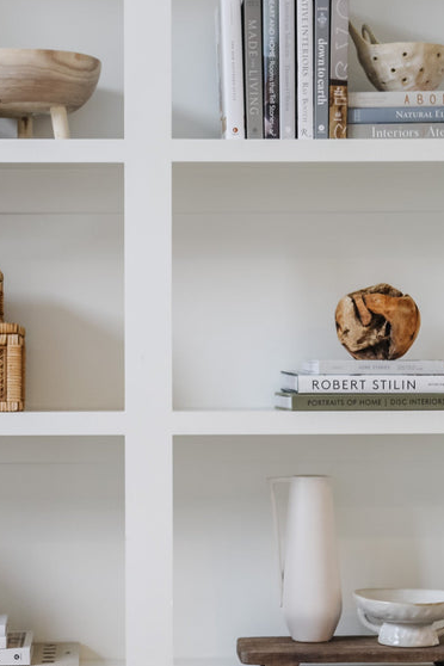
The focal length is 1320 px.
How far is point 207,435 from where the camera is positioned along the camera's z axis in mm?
2417

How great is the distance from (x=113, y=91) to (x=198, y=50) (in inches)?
7.3

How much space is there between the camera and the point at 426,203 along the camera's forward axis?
8.77ft

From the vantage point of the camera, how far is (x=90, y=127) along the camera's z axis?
2.62 meters

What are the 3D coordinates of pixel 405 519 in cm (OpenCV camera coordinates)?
(37, 37, 264)

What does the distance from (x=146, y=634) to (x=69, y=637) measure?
12.5 inches

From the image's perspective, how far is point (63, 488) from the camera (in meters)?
2.60

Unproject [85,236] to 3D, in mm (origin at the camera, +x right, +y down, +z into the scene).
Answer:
(-271, -190, 2623)

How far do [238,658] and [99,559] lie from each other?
33cm

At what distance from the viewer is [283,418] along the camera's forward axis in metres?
2.36

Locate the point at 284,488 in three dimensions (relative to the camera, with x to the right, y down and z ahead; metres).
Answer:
(0.12, 0.30, 2.53)

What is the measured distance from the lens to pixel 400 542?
2639 millimetres

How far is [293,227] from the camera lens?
2.66m

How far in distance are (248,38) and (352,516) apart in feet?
3.09

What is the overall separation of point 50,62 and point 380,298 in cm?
74

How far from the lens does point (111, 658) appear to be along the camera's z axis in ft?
8.47

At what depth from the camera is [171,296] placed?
2419mm

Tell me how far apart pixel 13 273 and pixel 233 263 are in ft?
1.43
